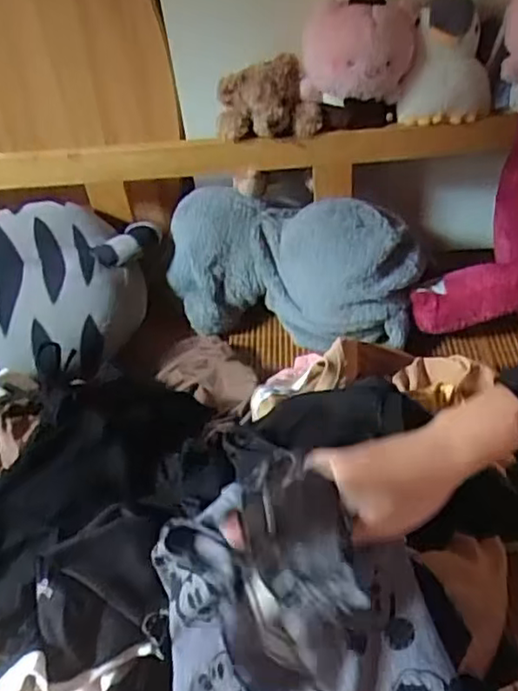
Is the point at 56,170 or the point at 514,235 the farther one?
the point at 56,170

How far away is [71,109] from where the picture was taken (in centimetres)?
106.0

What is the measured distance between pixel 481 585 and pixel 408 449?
0.239 meters

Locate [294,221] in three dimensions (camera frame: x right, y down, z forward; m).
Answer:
(0.052, -0.180, 0.911)

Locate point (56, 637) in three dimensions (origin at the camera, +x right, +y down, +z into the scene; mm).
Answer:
(-160, 232, 513)

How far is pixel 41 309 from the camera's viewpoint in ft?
2.867

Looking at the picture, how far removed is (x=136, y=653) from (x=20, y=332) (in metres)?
0.503

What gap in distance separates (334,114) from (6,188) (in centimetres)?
51.0

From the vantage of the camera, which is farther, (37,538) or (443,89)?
(443,89)

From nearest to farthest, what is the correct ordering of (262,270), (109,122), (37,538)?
(37,538) → (262,270) → (109,122)

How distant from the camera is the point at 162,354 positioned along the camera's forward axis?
0.949 m

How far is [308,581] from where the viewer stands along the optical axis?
400 mm

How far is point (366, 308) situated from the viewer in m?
0.864

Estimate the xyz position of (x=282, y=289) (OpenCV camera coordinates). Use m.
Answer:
(0.036, -0.083, 0.925)

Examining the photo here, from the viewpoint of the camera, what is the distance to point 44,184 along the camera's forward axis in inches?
38.88

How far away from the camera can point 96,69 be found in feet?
3.322

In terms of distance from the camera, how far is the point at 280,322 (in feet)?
3.113

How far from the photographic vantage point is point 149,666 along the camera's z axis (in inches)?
19.70

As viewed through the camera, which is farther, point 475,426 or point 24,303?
point 24,303

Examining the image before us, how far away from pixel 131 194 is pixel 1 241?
24.7 centimetres

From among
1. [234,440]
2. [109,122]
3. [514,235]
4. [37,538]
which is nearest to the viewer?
[37,538]

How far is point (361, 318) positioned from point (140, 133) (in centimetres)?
53.9

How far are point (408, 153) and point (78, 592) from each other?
0.745 metres
